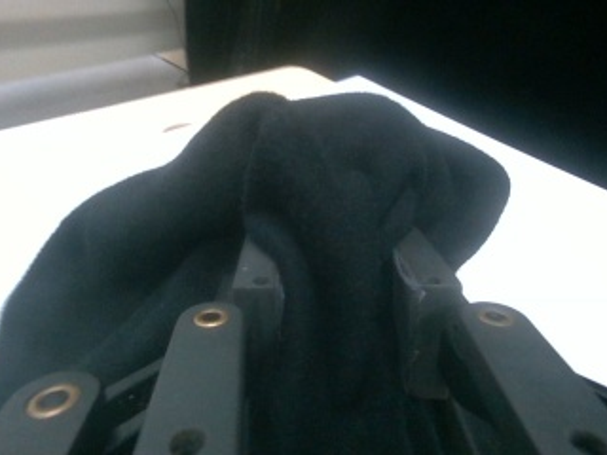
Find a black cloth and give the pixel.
(287, 209)
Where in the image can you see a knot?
No knot in view, so I can't say.
